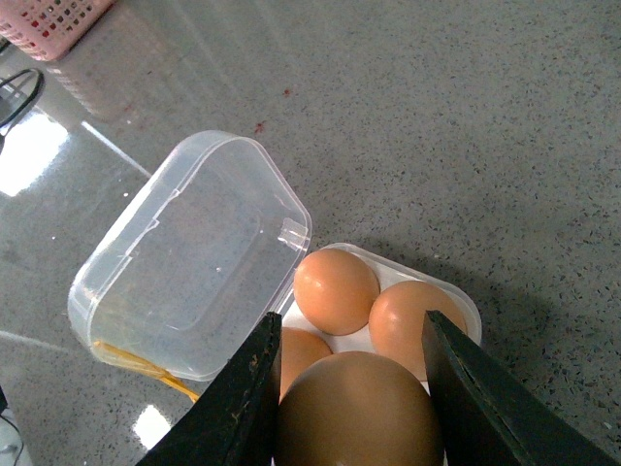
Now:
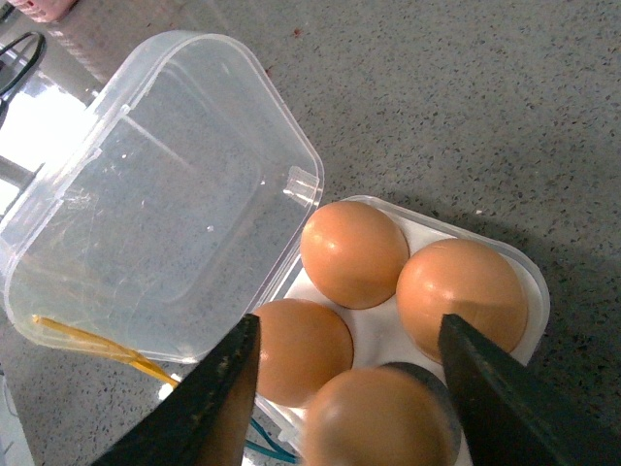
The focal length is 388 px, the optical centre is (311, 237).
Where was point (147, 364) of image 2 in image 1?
[174, 380]
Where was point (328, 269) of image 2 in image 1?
[316, 304]
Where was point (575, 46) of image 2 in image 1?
[510, 124]
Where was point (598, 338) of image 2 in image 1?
[523, 357]
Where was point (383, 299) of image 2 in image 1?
[359, 327]
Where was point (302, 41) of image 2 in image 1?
[291, 100]
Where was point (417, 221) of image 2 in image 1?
[386, 265]
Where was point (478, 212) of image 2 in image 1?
[436, 256]
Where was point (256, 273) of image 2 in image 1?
[252, 304]
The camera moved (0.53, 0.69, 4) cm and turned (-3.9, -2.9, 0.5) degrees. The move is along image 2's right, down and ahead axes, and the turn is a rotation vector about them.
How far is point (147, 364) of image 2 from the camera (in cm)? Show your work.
In image 1: (174, 380)
Lens distortion: small
Without the rotation = (174, 380) rotated by (3.9, 2.9, -0.5) degrees = (200, 350)
Shift in x = 200 - 147 = 53 px
Pixels from centre = 200 - 311 = -111 px
Depth = (focal length × move right - pixels from centre × move ahead) / shift = (388 × 0.53 - (-111) × 4) / 53 = (205.64 - (-444)) / 53 = 649.64 / 53 = 12.3 cm
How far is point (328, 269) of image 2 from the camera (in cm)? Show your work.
In image 1: (316, 304)
Lens distortion: small
Without the rotation = (316, 304) rotated by (3.9, 2.9, -0.5) degrees = (336, 277)
Shift in x = 336 - 328 = 8 px, too small to triangulate
Depth ≈ 14.1 cm
